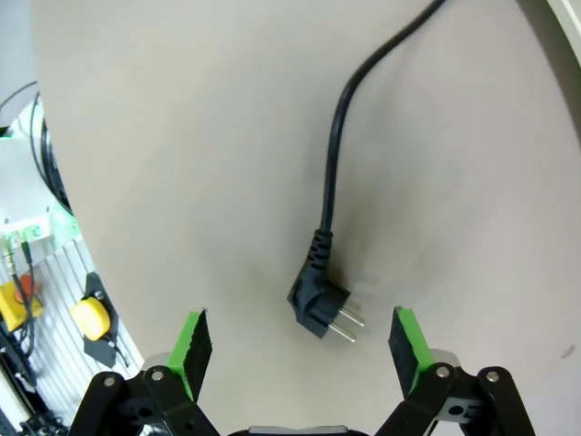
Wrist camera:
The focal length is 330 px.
How far away from the viewer does the round black plug located at (317, 306) sit (mm)? Number only. 200
What depth would a depth sensor at the camera report for point (28, 299) (mm)? Number only. 416
How far back from the lens is point (553, 361) (mm)? Number only. 203
Which is at less depth: point (465, 193) or point (126, 160)? point (465, 193)
Work out how far point (542, 135) is from the camera's viewpoint. Give it in mm. Number only. 183
Please report the distance between the lens and point (214, 194). Give it in mm. Number only. 228
